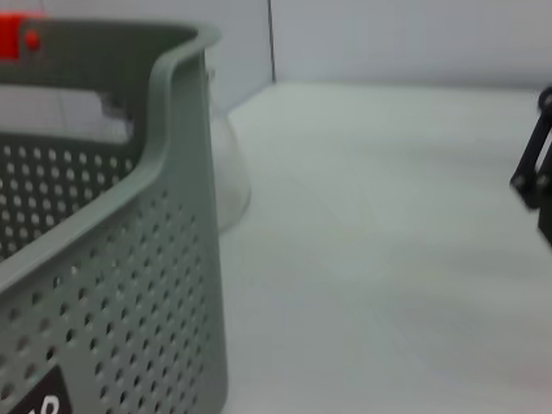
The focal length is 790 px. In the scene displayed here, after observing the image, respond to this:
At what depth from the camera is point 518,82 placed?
873mm

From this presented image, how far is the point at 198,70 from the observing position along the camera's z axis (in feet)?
1.06

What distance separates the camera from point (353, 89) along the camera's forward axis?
2.958 ft

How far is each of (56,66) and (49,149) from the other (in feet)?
0.16

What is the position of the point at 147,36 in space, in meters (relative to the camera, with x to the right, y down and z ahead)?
(-0.061, -0.080, 0.370)

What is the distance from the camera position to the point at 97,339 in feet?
0.89

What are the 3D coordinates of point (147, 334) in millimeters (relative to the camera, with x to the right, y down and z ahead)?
(-50, 49, 303)

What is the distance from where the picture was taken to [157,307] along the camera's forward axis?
311mm

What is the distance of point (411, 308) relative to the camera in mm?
475

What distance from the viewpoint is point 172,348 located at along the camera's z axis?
32.5 cm

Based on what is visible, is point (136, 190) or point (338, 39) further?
point (338, 39)

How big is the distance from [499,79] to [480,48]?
4.1cm

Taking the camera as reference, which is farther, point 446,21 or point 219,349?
point 446,21

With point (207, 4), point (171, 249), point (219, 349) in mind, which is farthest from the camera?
point (207, 4)

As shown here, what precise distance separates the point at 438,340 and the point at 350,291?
72 mm

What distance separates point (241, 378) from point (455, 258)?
181mm

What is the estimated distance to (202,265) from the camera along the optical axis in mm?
349

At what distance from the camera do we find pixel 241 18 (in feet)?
2.86

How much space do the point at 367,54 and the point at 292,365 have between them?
0.56 meters

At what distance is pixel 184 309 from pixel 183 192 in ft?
0.17

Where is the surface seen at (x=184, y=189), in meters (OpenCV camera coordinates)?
(-0.038, -0.007, 0.325)

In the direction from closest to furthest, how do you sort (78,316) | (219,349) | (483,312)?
(78,316) → (219,349) → (483,312)

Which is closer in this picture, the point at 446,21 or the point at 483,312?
the point at 483,312
